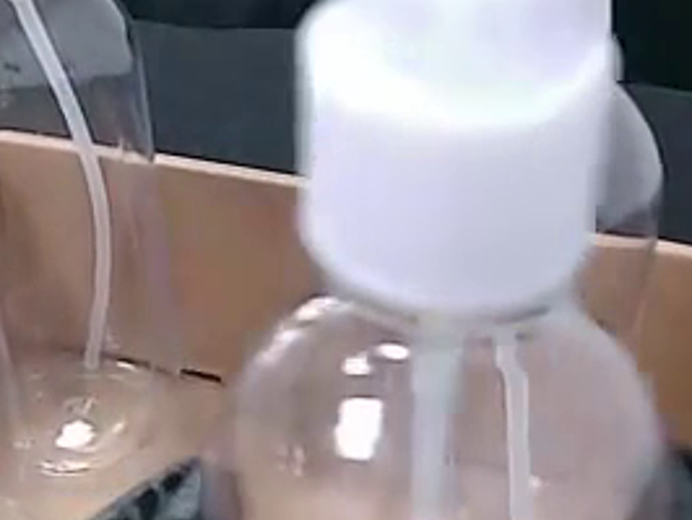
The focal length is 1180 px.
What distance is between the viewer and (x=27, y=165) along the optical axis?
0.19 metres

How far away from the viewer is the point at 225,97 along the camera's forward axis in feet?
1.18

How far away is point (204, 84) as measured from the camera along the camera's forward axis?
367 mm

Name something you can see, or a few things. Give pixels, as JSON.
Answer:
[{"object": "clear bottle", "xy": [438, 393]}]

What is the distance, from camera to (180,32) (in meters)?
0.40

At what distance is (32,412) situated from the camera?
0.728 feet

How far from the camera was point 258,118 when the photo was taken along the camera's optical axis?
34.5 centimetres

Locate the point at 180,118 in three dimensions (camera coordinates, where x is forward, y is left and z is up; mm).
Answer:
(350, 48, 42)

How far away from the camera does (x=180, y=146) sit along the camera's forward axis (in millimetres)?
334

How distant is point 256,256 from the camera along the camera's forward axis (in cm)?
21.8
